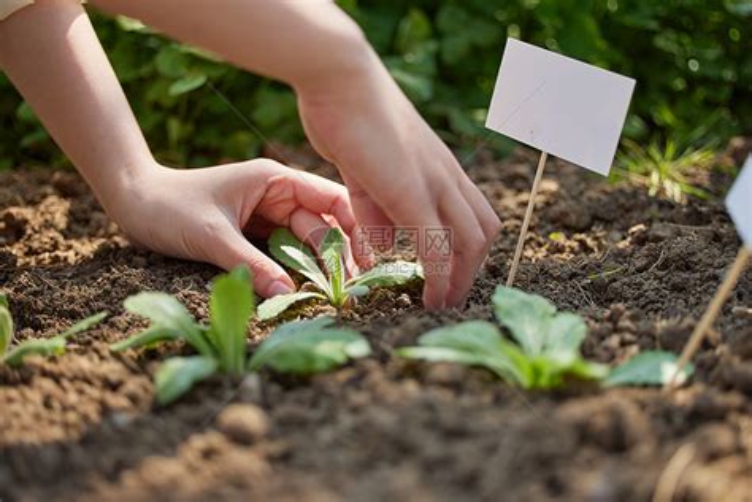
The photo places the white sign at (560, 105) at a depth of 0.83 meters.
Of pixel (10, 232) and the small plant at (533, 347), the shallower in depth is the small plant at (533, 347).
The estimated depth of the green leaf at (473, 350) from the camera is 0.69 meters.
